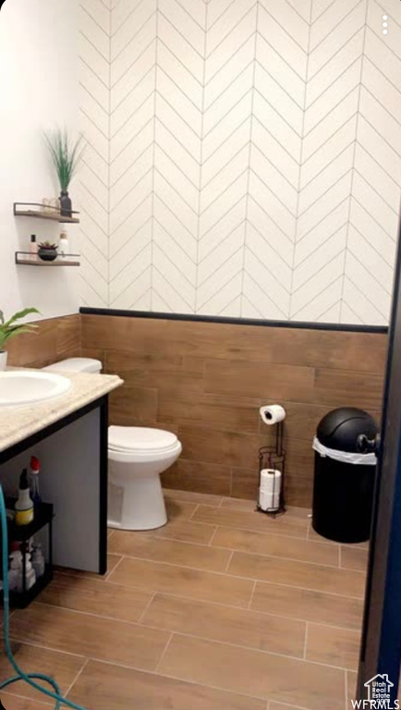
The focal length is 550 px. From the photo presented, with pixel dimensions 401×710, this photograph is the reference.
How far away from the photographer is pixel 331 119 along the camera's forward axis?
283 cm

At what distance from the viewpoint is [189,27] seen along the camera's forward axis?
9.53 ft

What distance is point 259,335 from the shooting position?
3.06 m

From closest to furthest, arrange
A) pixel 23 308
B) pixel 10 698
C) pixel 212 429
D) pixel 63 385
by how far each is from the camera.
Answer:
pixel 10 698 → pixel 63 385 → pixel 23 308 → pixel 212 429

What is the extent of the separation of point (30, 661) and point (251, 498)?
5.25 feet

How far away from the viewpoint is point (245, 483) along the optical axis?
319cm

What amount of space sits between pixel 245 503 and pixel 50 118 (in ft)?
7.61

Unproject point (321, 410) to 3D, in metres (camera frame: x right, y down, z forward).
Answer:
(0.66, 0.31, 3.03)

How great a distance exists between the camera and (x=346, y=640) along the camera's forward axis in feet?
6.66

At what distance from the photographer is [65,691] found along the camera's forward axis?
1.74 meters

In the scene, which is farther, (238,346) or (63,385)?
(238,346)

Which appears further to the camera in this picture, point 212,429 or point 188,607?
point 212,429

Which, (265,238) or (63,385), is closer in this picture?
(63,385)

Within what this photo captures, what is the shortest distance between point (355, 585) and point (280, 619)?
0.44 m

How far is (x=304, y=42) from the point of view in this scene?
9.16 feet

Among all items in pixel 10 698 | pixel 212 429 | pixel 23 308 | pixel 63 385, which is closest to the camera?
pixel 10 698

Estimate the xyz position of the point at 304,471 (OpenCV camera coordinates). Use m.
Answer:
(0.58, 0.65, 3.09)

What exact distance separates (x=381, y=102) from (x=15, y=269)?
1972 millimetres

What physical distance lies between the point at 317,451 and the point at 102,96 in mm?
2250

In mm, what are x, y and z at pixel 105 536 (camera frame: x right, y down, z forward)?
(-407, 780, 2379)

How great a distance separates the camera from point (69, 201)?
9.51 ft

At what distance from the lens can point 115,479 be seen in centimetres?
277

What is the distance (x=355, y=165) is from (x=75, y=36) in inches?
65.7
